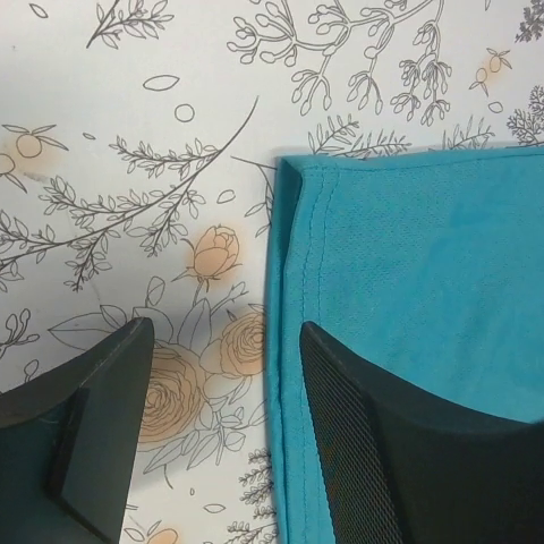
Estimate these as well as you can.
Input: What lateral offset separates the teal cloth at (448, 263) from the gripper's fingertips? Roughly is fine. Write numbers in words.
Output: Right four inches
